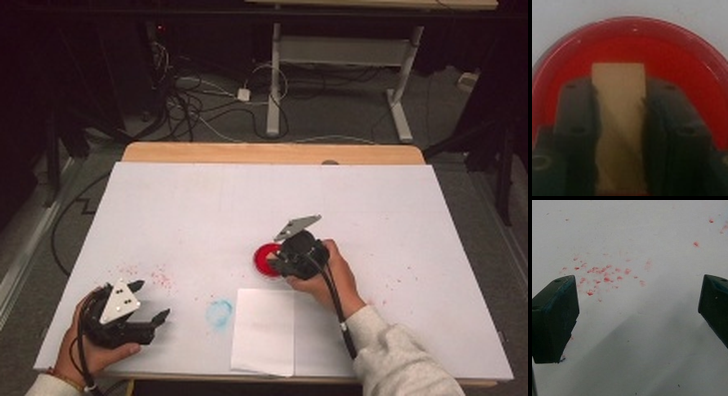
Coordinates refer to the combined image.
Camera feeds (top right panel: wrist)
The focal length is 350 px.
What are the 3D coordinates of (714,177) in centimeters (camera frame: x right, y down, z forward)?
(1.6, 1.6, 7.2)

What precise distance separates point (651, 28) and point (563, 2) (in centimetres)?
4.4

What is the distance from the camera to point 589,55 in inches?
4.99

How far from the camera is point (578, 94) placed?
0.10 meters

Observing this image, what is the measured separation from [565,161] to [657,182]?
24 millimetres

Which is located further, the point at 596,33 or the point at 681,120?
the point at 596,33

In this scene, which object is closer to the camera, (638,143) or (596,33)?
(638,143)

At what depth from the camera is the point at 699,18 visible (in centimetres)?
15.4

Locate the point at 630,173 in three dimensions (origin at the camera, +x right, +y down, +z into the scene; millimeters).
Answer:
(0, 21, 96)

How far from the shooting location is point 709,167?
7.5 cm

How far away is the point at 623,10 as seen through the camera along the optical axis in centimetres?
15.2

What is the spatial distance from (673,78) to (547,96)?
4.5 cm

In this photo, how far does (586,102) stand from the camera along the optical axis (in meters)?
0.09

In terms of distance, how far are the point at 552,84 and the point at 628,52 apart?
30mm

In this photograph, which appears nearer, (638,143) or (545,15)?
(638,143)

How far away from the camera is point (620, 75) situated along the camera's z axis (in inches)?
4.02

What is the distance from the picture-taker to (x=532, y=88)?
11.7 centimetres
